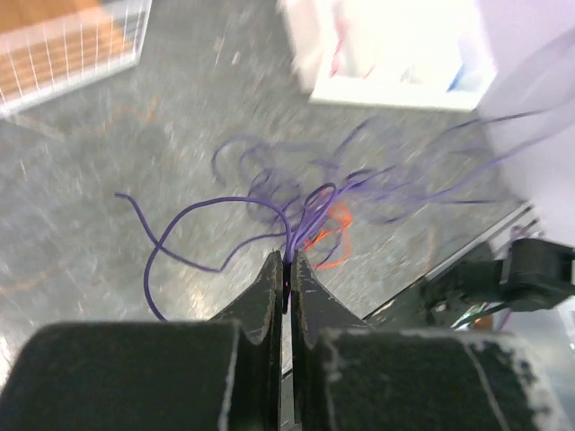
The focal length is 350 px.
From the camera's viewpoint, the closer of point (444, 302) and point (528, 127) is point (444, 302).
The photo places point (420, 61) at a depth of 55.6 centimeters.
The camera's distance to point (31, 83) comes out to 29.5 centimeters.
